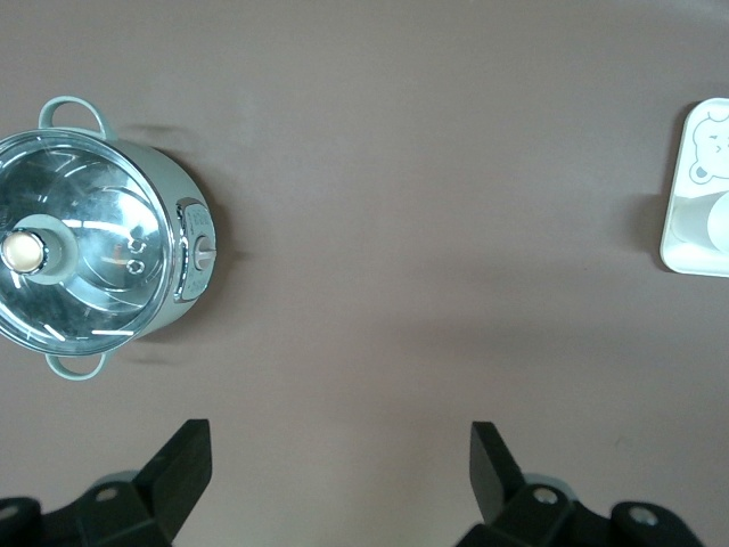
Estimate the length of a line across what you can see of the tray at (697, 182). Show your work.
Real span ≈ 21.0 cm
Edges: (694, 107), (694, 274)
Apparent span = 274 − 107 = 167 px
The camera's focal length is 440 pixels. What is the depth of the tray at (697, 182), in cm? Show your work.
Depth = focal length × real span ÷ apparent span = 440 × 21.0 ÷ 167 = 55.3 cm
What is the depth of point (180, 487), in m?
0.127
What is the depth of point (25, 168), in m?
0.467
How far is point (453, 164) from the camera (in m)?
0.573
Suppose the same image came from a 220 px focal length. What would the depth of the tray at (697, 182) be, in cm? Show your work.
Depth = focal length × real span ÷ apparent span = 220 × 21.0 ÷ 167 = 27.7 cm
